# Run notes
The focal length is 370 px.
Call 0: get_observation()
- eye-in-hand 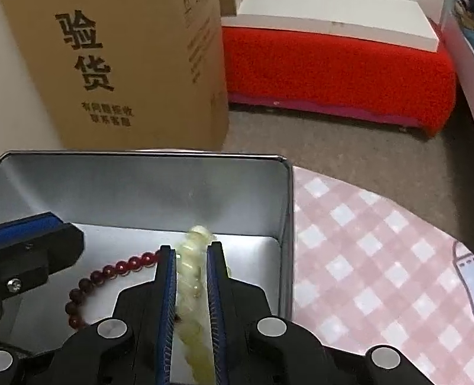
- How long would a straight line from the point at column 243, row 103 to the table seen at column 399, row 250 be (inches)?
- around 43.9 inches
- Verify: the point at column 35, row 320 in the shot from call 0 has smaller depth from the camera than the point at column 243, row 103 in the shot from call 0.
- yes
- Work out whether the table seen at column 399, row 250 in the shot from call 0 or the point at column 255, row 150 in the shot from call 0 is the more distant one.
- the point at column 255, row 150 in the shot from call 0
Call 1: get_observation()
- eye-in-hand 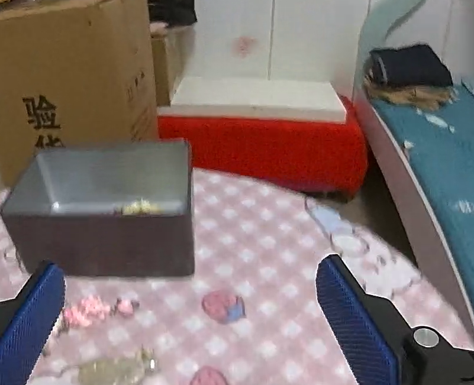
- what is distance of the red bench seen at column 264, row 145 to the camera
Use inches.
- around 51.6 inches
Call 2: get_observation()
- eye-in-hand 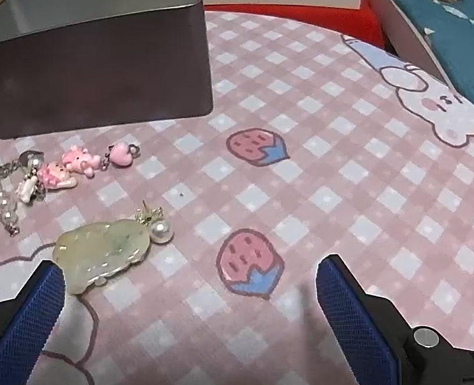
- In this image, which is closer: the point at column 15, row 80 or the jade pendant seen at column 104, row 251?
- the jade pendant seen at column 104, row 251
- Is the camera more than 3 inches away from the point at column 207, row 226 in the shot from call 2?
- yes
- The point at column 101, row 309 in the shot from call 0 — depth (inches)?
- around 6.9 inches
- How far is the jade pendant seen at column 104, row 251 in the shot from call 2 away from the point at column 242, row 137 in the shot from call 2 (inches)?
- around 3.7 inches
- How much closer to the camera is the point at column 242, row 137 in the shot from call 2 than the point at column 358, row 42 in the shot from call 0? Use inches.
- 31.1 inches
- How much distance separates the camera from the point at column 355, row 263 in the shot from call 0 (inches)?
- around 7.6 inches
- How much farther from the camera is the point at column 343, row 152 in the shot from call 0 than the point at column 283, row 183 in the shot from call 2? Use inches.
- 40.5 inches
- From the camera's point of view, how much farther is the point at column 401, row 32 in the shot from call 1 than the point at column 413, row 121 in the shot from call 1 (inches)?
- around 7.5 inches
